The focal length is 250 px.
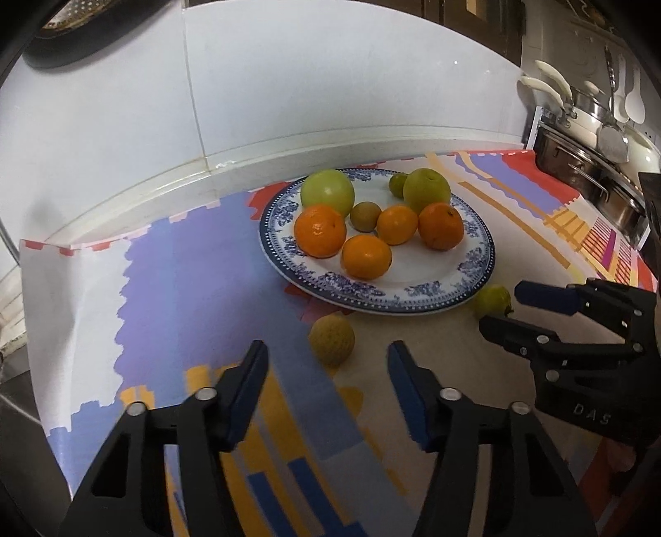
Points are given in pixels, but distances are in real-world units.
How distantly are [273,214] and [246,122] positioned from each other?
118 mm

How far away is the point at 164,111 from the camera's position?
17.6cm

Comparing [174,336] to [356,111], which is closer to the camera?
[174,336]

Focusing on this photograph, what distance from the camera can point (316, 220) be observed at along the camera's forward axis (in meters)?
0.180

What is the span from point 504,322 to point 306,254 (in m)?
0.147

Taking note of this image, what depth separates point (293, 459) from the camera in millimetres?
106

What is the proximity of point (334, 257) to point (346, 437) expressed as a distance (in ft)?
0.422

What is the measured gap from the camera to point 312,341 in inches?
5.34

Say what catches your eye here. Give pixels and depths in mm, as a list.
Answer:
- yellow-brown small fruit [332, 339]: 133 mm
- small green fruit [490, 301]: 144 mm
- colourful patterned cloth [174, 288]: 185 mm
- blue-rimmed white plate [438, 299]: 159 mm

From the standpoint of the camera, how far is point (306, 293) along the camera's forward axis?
0.180m

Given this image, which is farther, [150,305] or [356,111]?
[356,111]

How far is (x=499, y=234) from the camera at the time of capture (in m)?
0.231

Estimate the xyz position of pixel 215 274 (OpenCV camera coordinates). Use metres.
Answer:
(-0.092, -0.005, 0.194)

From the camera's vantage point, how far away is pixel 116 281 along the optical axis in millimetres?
192

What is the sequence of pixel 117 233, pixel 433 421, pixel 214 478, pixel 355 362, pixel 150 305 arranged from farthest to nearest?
pixel 117 233 → pixel 150 305 → pixel 355 362 → pixel 433 421 → pixel 214 478

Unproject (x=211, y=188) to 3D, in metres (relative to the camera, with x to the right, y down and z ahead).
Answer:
(-0.130, -0.104, 0.250)

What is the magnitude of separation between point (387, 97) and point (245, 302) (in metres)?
0.315

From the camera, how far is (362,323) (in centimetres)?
16.2
